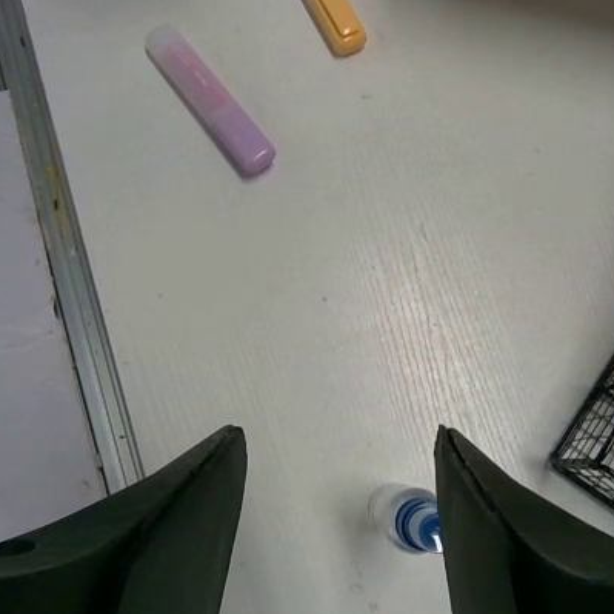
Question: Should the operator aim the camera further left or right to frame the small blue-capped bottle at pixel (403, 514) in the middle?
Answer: Right.

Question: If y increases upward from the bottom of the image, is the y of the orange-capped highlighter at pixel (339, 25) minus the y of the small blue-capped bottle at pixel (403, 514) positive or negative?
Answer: Positive.

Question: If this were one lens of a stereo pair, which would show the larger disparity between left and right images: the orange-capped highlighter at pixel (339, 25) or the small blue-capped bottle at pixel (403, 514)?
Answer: The small blue-capped bottle.

